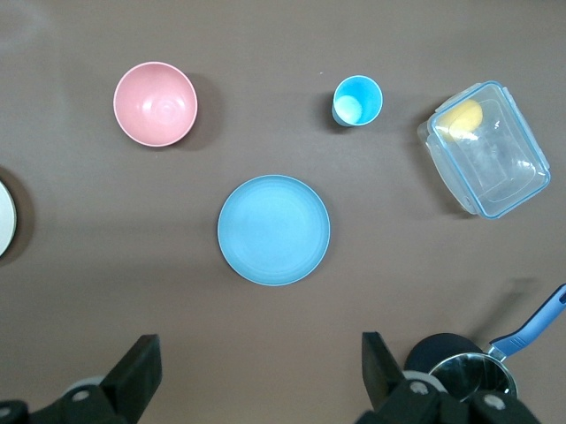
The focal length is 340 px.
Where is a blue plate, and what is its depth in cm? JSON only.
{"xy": [273, 230], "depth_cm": 62.7}
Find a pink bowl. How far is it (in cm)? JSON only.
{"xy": [156, 103], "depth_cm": 59.0}
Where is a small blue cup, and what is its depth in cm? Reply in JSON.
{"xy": [356, 101], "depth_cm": 57.9}
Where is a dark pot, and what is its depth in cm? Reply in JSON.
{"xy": [460, 371], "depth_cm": 56.8}
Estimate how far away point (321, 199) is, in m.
0.624
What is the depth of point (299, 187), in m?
0.620
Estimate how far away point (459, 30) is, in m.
0.598
